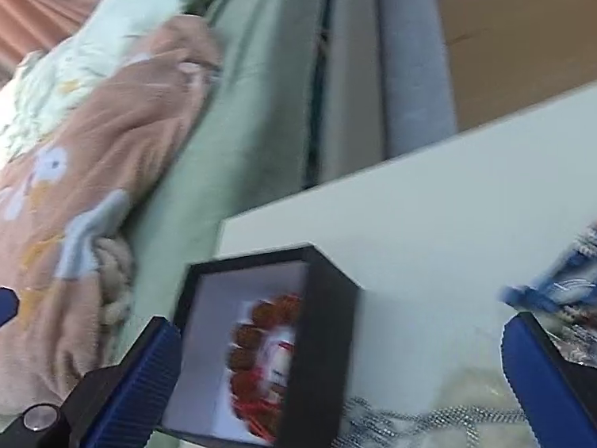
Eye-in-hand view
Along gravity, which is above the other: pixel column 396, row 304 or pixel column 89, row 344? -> pixel column 89, row 344
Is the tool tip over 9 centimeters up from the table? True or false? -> true
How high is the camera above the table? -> approx. 24.4 centimeters
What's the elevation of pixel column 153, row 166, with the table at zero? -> approx. 1.6 centimeters
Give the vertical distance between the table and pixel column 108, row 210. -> approx. 4.8 centimeters
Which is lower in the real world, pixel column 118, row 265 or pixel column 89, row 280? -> pixel column 118, row 265
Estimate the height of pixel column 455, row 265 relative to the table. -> approx. 0.0 centimeters
